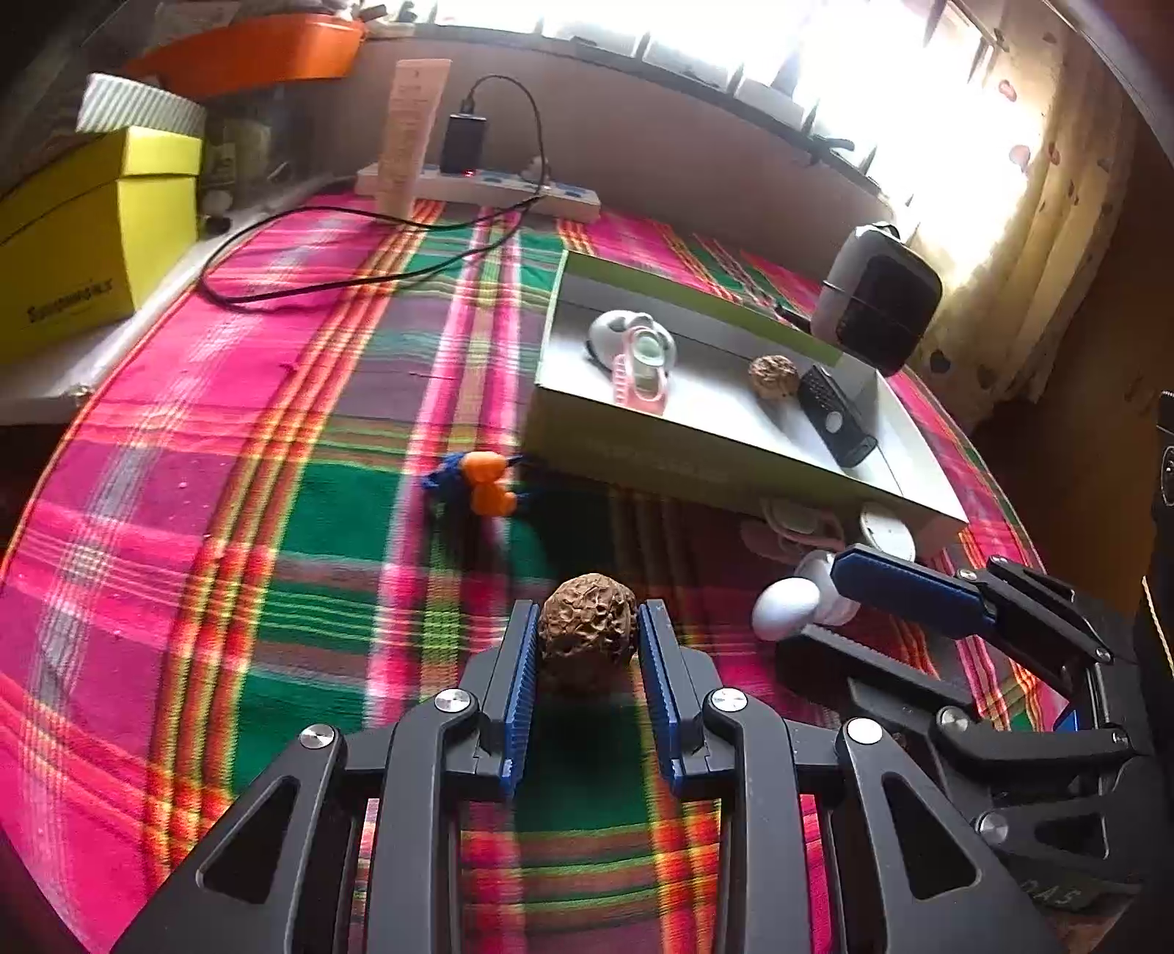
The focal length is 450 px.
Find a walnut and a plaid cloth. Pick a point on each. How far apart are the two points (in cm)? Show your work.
Walnut: pixel (588, 617), depth ≈ 10.7 cm
Plaid cloth: pixel (230, 564), depth ≈ 10.8 cm
Offset across the image ≈ 11.2 cm
Depth offset = 10.8 − 10.7 = 0.1 cm
Straight-line distance = √(offset across the image² + depth offset²) = √(11.2² + 0.1²) = 11.2 cm
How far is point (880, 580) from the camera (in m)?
0.120
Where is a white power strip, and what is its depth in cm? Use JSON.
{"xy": [495, 190], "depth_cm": 36.2}
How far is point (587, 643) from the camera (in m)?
0.104
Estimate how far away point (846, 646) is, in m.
0.087
